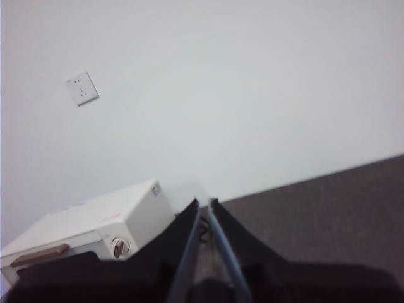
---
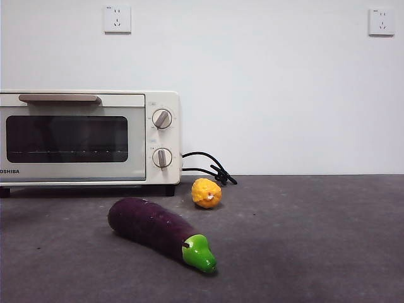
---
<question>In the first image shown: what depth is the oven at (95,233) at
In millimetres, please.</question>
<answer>570</answer>
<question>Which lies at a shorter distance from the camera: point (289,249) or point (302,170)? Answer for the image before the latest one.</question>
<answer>point (289,249)</answer>
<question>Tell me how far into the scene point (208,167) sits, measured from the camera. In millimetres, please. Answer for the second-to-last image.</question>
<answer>918</answer>
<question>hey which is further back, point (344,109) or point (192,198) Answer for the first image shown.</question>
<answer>point (192,198)</answer>
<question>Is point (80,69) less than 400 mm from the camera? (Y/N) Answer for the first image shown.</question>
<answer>N.</answer>
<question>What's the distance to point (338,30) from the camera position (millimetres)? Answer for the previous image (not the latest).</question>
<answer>739</answer>
